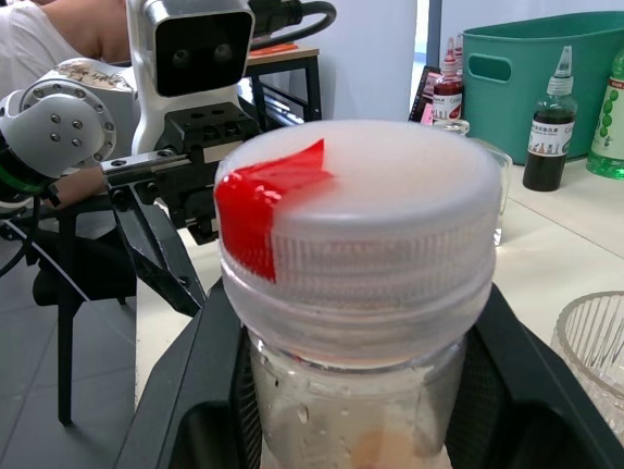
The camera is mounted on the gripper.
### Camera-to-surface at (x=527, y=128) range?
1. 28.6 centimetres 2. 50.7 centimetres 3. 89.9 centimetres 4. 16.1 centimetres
2

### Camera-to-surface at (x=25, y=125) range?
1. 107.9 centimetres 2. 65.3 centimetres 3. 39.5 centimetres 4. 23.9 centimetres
4

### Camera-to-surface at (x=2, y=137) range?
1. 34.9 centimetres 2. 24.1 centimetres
2

